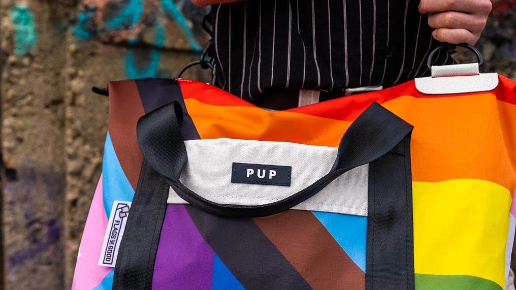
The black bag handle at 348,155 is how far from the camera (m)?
0.881
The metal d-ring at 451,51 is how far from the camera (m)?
0.998
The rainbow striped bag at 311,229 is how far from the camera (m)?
0.864
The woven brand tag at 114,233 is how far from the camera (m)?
0.903
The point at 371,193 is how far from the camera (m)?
0.877
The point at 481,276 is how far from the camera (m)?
0.833
